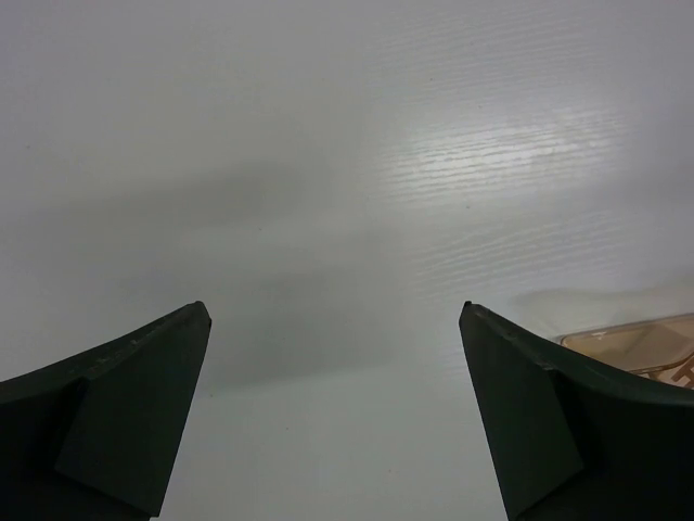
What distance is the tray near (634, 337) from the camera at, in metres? 0.280 m
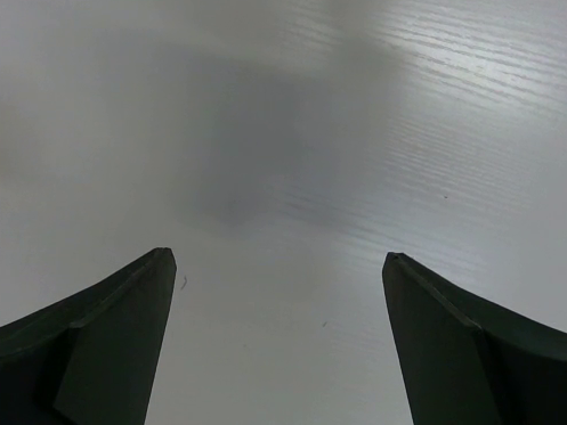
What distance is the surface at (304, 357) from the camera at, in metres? 0.290 m
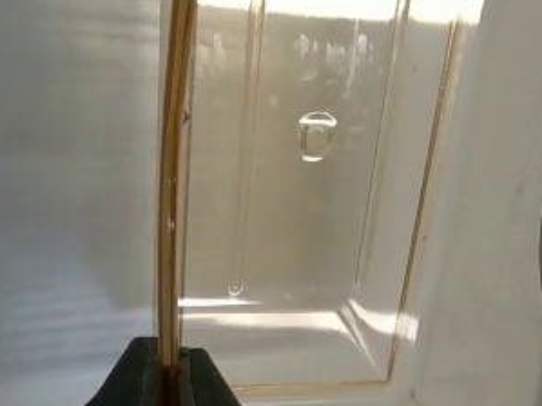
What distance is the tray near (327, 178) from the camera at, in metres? 0.214 m
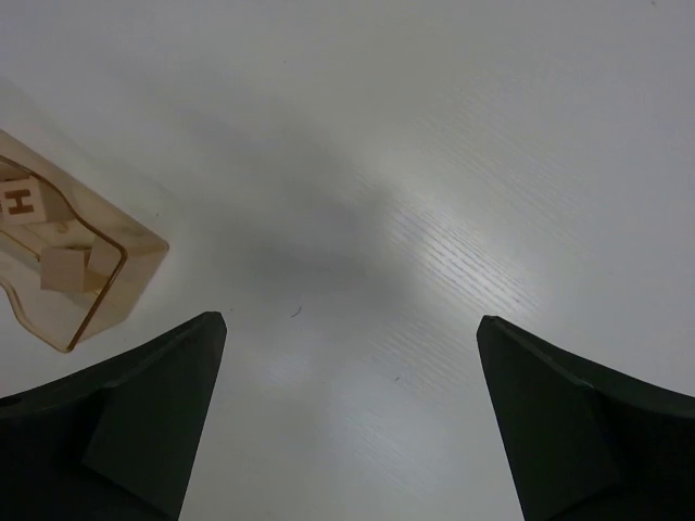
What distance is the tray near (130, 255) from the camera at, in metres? 0.288 m
